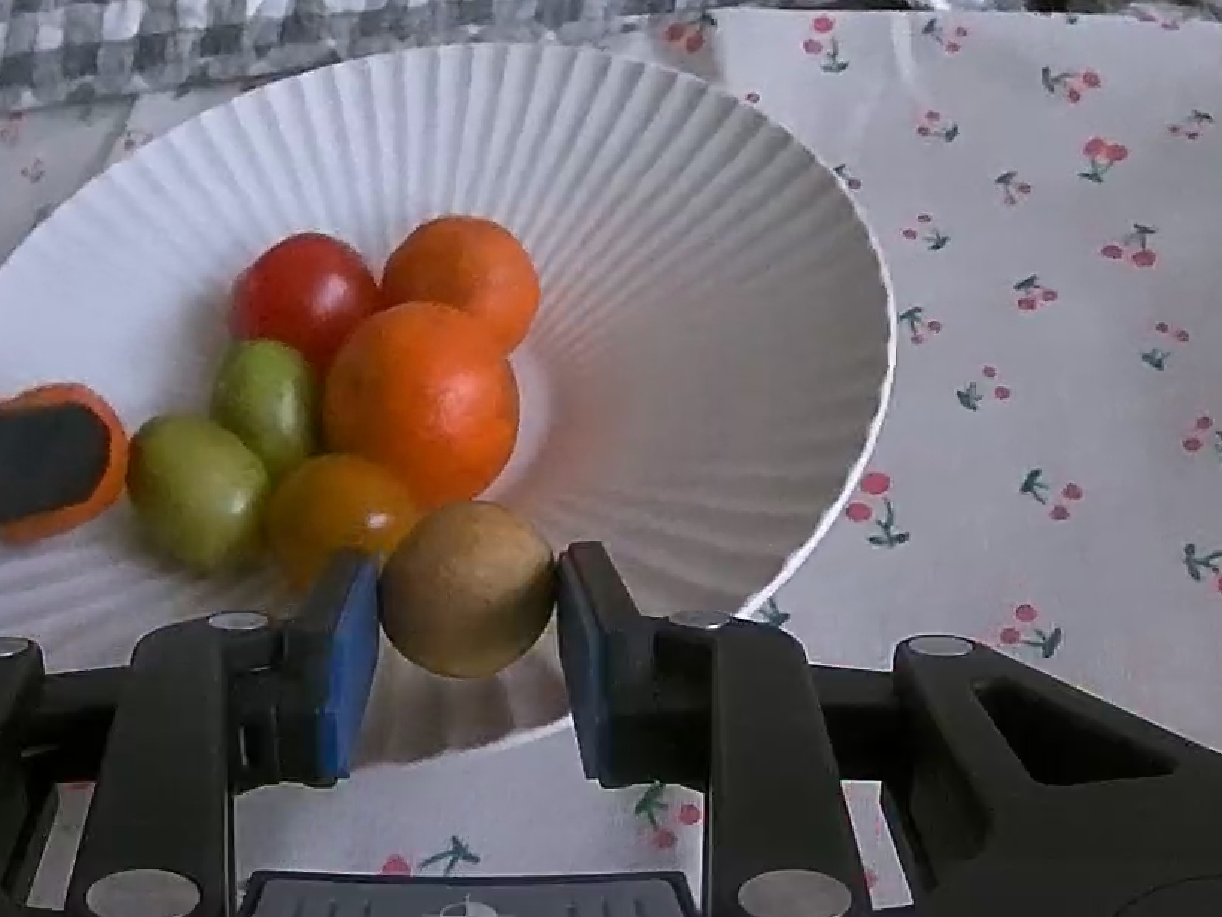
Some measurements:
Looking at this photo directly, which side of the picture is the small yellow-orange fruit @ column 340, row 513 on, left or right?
Left

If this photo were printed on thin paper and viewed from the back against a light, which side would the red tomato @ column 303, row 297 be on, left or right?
Right

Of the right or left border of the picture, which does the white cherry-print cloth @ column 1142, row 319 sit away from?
Left

